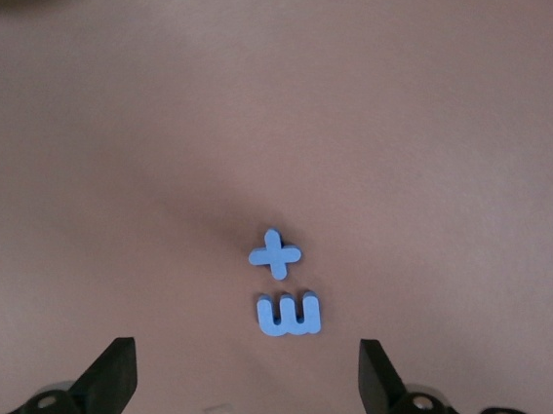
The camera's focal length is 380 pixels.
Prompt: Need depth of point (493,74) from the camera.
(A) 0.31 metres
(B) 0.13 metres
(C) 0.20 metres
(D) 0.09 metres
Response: C

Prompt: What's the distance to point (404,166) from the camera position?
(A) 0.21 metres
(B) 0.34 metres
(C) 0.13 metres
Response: A

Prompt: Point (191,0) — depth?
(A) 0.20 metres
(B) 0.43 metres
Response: A

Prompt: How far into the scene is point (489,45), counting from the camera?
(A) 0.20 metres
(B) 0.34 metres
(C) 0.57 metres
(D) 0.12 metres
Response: A

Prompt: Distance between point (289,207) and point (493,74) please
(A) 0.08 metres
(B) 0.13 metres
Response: B

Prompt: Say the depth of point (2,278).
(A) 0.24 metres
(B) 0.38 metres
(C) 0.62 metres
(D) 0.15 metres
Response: A

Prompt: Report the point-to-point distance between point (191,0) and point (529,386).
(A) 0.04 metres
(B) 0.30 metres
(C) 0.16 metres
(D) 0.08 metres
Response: B

